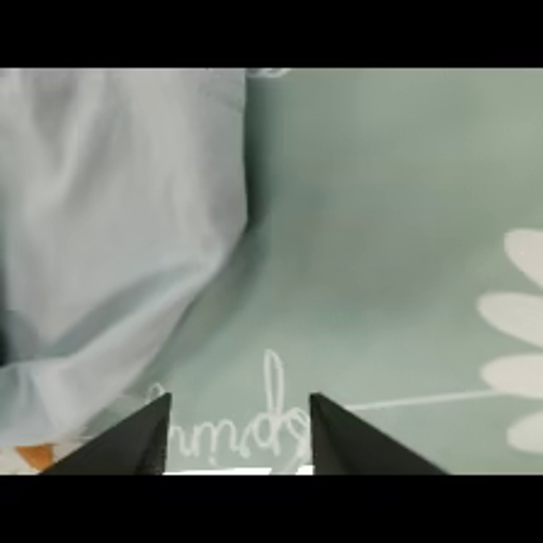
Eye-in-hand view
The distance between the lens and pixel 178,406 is 25.5 centimetres.
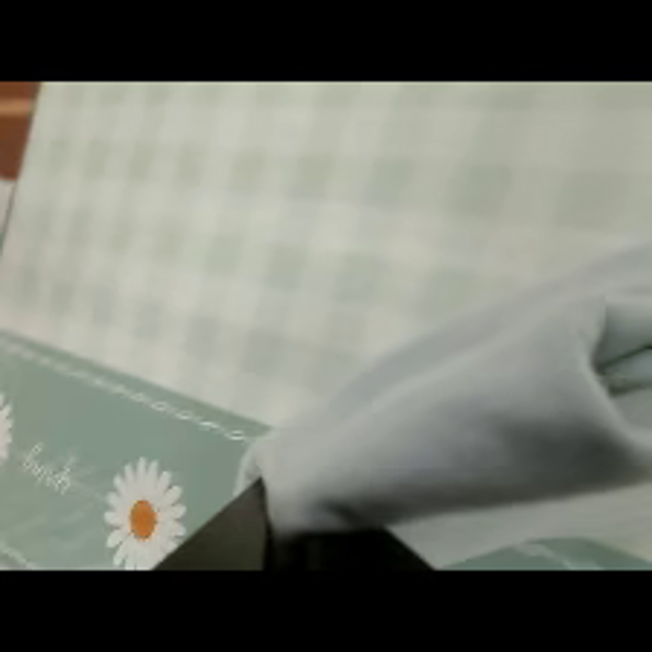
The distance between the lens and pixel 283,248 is 59.2 centimetres.
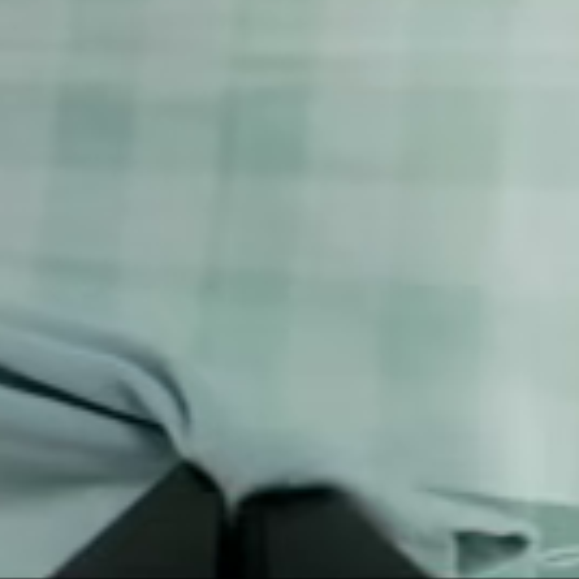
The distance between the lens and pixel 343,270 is 42.0 centimetres.
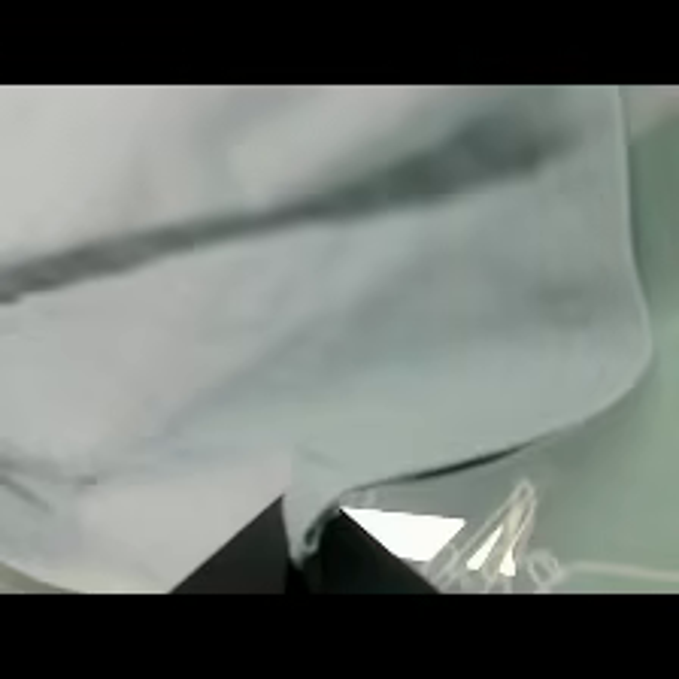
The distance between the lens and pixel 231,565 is 14.2 centimetres.
